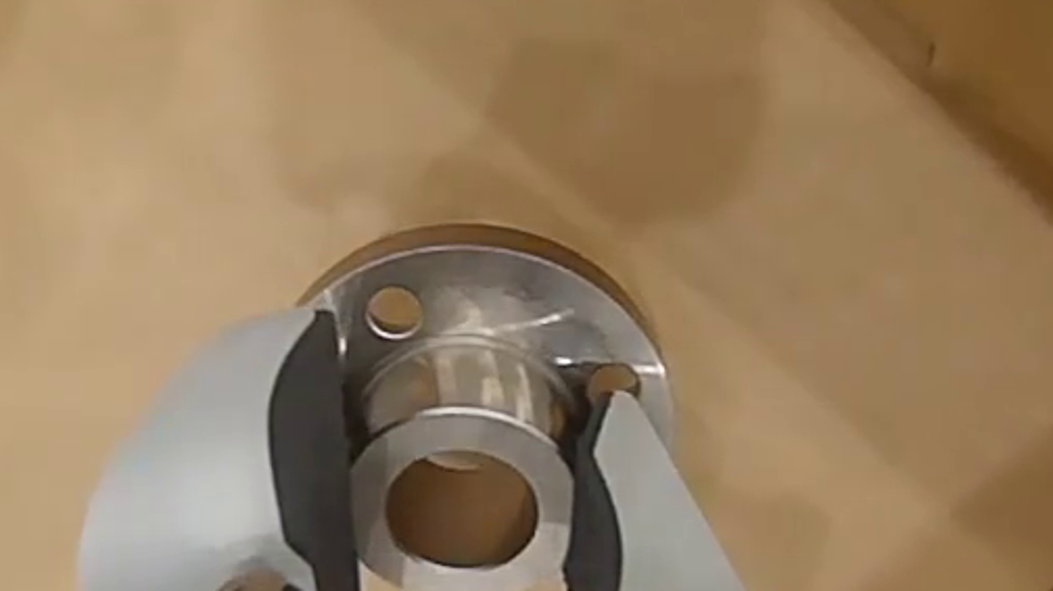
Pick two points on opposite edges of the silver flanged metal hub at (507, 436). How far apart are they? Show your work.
Real size ~ 4.7 cm
Edge pixels: (467, 228), (536, 583)
Apparent size = sqrt((536 - 467)**2 + (583 - 228)**2) = 362 px
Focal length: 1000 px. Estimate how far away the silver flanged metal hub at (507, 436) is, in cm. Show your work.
Distance = focal length * real size / apparent size = 1000 * 4.7 / 362 = 13.0 cm
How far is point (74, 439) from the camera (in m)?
0.18
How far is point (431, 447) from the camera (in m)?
0.12
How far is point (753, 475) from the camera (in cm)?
15.5
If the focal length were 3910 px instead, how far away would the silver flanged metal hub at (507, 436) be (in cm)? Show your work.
Distance = focal length * real size / apparent size = 3910 * 4.7 / 362 = 50.8 cm
